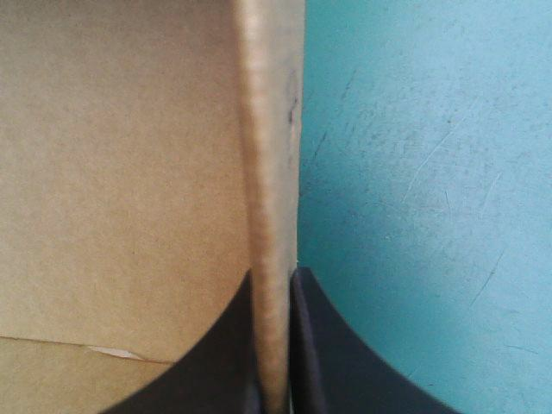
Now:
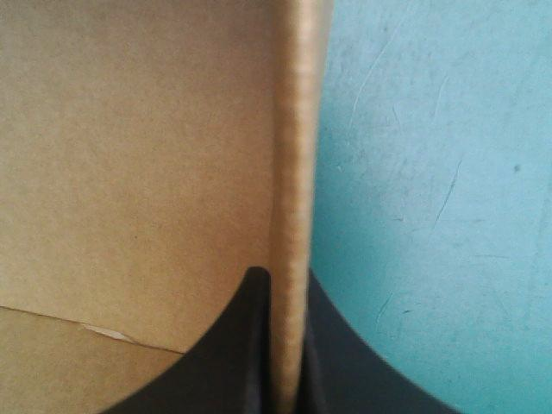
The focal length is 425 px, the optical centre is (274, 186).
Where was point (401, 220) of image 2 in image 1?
[437, 297]
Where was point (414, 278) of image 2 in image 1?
[442, 354]
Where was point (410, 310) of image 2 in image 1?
[434, 385]
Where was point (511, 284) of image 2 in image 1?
[538, 380]
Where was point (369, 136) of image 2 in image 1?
[417, 215]
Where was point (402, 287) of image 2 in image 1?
[429, 361]
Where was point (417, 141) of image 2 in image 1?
[462, 227]
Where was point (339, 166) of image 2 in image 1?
[386, 236]
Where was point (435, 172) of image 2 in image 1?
[476, 258]
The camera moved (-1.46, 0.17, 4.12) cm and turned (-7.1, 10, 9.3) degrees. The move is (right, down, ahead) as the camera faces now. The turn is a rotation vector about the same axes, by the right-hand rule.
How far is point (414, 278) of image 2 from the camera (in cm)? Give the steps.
Same point in image 1: (442, 354)
Lens distortion: small
Without the rotation = (442, 354) rotated by (7.1, -10, -9.3) degrees = (375, 268)
Parallax in x = 375 - 414 = -39 px
Pixels from centre = 375 - 274 = 101 px
Depth = (focal length × move right - pixels from centre × move ahead) / parallax = (425 × (-1.46) - 101 × 4.12) / (-39) = (-620.5 - 416.12) / (-39) = -1036.62 / (-39) = 26.6 cm
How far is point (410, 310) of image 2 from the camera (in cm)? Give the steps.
Same point in image 1: (434, 385)
Lens distortion: small
Without the rotation = (434, 385) rotated by (7.1, -10, -9.3) degrees = (372, 296)
Parallax in x = 372 - 410 = -38 px
Pixels from centre = 372 - 274 = 98 px
Depth = (focal length × move right - pixels from centre × move ahead) / parallax = (425 × (-1.46) - 98 × 4.12) / (-38) = (-620.5 - 403.76) / (-38) = -1024.26 / (-38) = 27.0 cm
